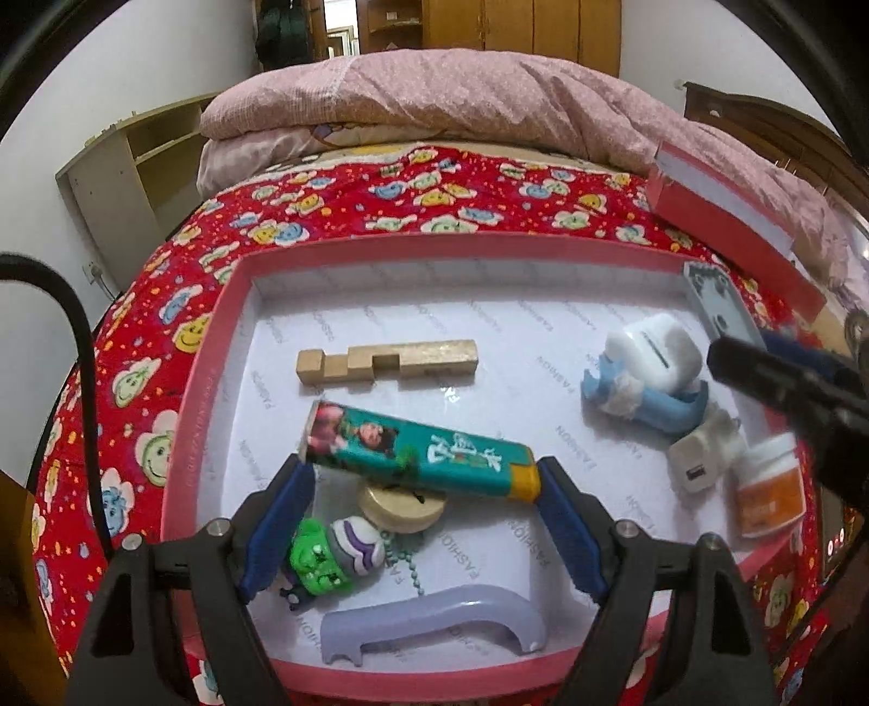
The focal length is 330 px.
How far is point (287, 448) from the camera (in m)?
0.126
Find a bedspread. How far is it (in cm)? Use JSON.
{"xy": [137, 385], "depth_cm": 13.6}
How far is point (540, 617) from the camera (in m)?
0.082
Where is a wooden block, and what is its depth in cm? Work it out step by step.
Position in the image: (429, 356)
Endpoints: (297, 368), (477, 356)
Size in pixels = sqrt((477 - 297)**2 + (368 - 356)**2) = 180 px
Actual size ~ 7.5 cm
Distance = focal length * actual size / size in pixels = 330 * 7.5 / 180 = 13.8 cm
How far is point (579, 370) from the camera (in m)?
0.145
